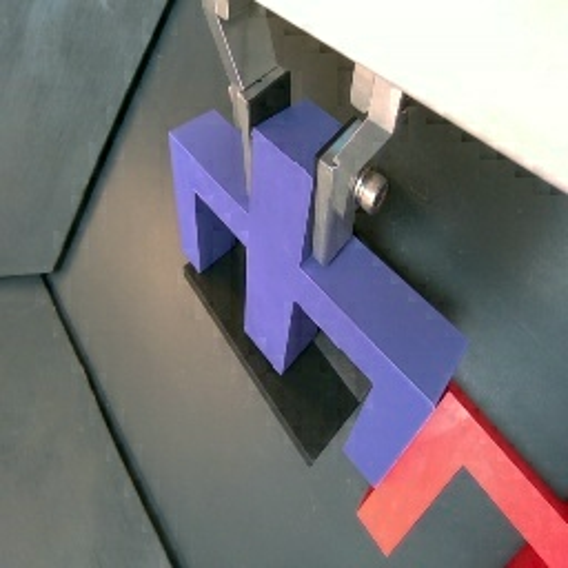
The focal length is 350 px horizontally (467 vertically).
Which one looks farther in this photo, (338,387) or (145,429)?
(145,429)

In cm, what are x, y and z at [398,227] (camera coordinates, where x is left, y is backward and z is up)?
(-6.9, -19.9, 2.4)

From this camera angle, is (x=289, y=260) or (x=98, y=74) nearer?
(x=289, y=260)

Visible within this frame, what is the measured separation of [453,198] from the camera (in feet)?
0.61

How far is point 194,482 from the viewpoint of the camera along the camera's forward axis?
26.1 centimetres

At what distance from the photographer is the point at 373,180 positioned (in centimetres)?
11.1

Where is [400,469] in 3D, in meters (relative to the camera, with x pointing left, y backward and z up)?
(-0.059, -0.166, -0.067)

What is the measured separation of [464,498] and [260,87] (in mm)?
181

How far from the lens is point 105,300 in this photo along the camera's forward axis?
1.027ft

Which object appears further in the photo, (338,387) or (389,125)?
(338,387)

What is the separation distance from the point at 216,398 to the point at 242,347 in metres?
0.07

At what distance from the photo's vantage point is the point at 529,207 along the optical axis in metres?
0.17

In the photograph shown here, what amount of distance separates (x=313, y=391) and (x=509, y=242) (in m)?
0.12

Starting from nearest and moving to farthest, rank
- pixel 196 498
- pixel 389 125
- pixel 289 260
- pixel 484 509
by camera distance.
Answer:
1. pixel 389 125
2. pixel 289 260
3. pixel 484 509
4. pixel 196 498

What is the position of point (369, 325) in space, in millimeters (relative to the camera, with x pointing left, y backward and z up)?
(-35, -133, -12)

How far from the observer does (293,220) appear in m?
0.14

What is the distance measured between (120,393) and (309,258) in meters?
0.23

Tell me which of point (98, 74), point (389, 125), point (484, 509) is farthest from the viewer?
point (98, 74)

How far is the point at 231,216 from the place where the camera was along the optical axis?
0.542ft

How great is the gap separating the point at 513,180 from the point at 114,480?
1.047ft

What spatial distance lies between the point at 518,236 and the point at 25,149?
0.37 m

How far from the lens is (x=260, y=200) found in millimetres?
146

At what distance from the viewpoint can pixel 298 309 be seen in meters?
0.17
